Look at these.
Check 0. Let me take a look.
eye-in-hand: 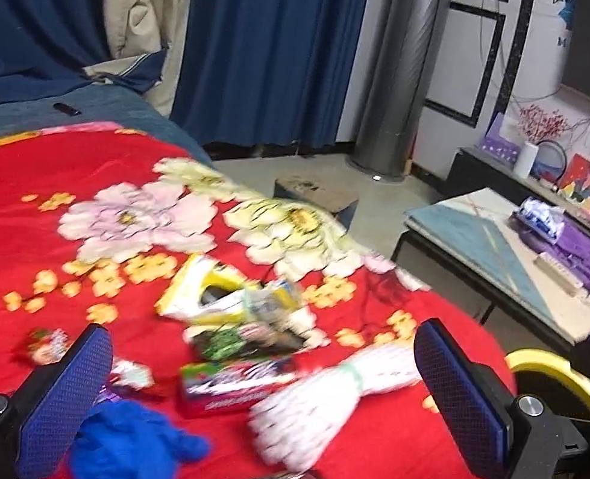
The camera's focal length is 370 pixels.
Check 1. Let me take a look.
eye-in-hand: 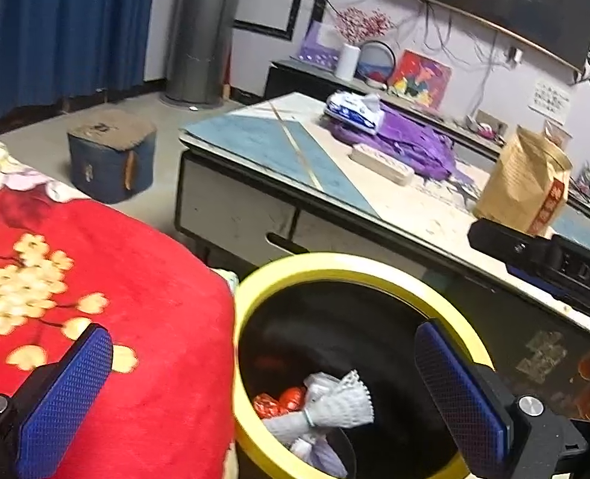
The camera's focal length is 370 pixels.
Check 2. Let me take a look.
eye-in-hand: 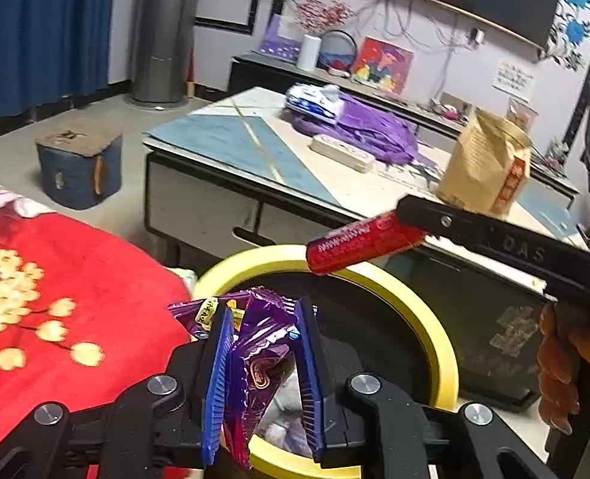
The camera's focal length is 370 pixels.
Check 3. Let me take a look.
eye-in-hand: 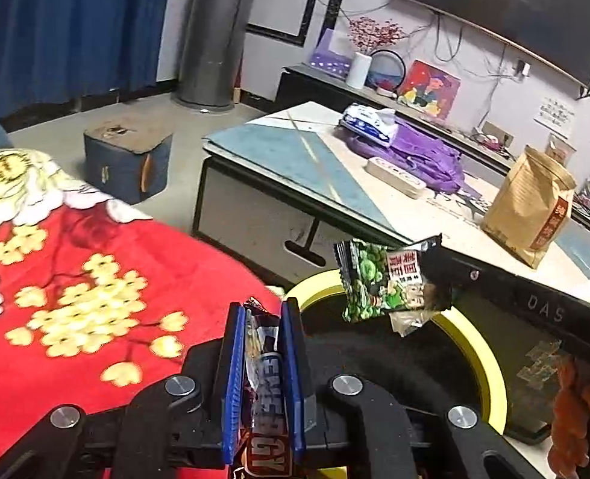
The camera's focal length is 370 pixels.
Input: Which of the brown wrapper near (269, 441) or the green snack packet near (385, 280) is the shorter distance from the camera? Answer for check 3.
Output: The brown wrapper.
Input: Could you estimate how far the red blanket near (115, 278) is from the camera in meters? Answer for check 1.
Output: 0.205 meters, roughly.
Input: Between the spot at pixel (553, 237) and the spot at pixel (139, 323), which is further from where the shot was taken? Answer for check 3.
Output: That would be the spot at pixel (553, 237).
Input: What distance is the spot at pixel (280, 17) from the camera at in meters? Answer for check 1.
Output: I'd estimate 2.044 meters.
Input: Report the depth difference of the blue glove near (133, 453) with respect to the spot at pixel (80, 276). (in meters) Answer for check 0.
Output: -0.130 meters.
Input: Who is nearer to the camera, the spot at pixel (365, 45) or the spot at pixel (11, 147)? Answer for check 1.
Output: The spot at pixel (11, 147).
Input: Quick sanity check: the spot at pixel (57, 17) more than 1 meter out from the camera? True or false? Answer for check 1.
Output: True
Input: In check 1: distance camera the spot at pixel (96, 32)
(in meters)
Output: Maybe 1.556 meters.
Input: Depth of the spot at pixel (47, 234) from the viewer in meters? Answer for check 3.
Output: The camera is 0.239 meters from the spot at pixel (47, 234).
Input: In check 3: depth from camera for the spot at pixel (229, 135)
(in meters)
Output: 0.880 meters.
